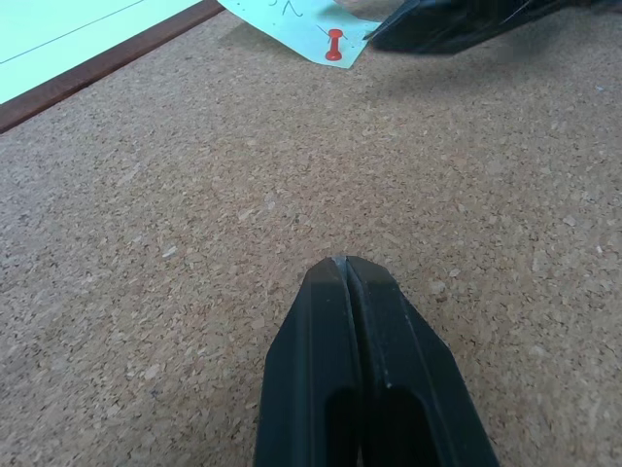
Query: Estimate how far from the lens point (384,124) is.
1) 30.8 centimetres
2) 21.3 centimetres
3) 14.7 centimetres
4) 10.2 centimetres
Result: 3
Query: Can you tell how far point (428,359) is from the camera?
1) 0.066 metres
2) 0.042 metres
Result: 1
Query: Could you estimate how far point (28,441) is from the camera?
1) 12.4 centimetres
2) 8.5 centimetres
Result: 2
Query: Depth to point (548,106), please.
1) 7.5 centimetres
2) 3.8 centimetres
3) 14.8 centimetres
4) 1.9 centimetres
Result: 3
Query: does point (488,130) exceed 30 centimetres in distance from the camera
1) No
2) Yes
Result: 1
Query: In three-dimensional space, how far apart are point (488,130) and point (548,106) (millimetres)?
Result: 30 millimetres
